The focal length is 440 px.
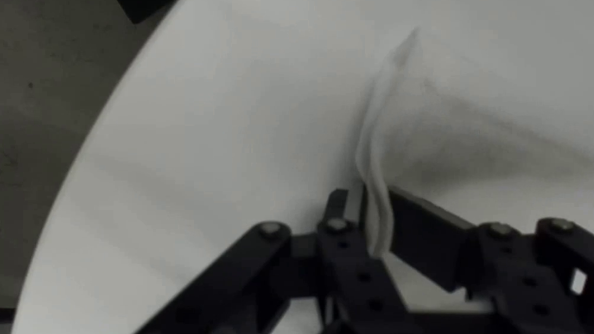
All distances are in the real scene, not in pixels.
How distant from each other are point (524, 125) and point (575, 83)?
2.5 cm

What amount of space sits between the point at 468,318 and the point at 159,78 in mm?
147

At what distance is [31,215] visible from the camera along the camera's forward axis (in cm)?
108.9

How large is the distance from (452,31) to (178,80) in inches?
4.41

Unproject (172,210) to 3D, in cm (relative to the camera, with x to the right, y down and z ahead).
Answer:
(-5.7, 2.0, 19.9)

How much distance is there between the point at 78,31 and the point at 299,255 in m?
1.031

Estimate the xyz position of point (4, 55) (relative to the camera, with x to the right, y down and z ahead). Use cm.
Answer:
(-67.0, -25.6, 98.5)

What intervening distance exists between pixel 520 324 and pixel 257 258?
2.34 inches

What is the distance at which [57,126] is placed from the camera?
1023 mm

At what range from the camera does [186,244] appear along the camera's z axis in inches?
8.00

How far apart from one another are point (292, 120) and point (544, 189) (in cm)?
11.1

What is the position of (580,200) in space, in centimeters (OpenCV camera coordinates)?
(12.1, 1.4, 18.7)

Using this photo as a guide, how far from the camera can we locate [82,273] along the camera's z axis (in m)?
0.211

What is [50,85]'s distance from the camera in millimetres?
999

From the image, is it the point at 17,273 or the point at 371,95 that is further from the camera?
the point at 17,273

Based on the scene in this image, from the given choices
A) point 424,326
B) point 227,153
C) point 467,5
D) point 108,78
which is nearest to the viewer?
point 424,326

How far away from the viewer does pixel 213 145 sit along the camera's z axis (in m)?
0.189

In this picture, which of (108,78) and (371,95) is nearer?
(371,95)

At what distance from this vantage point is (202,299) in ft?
0.316

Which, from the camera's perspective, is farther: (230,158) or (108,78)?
(108,78)

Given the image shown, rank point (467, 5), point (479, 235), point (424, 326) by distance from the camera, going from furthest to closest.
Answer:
point (467, 5) → point (479, 235) → point (424, 326)

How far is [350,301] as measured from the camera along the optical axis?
91mm

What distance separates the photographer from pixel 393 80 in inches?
6.80
